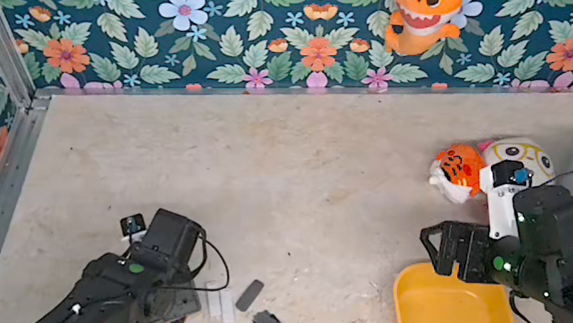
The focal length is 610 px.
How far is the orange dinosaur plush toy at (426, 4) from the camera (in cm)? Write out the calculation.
Endpoints: (392, 1), (460, 7)
Physical size ~ 10.9 cm
Size in pixels = sqrt((460 - 392)**2 + (7 - 1)**2) = 68 px
Distance from the camera = focal length * physical size / size in pixels = 610 * 10.9 / 68 = 97.8 cm
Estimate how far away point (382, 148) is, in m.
1.140
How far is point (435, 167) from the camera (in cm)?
106.0
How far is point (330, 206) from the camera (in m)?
1.064
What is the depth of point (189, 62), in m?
1.218
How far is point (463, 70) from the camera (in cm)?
123.6
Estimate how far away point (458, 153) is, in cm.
103.8
